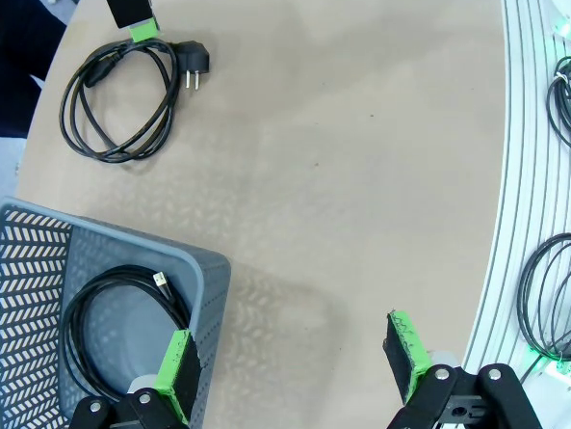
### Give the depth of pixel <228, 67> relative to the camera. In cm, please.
36cm

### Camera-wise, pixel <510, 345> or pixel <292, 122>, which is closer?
Pixel <292, 122>

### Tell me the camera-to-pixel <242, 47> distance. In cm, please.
36cm

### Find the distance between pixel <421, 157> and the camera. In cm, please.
35cm

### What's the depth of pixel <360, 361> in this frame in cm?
34cm

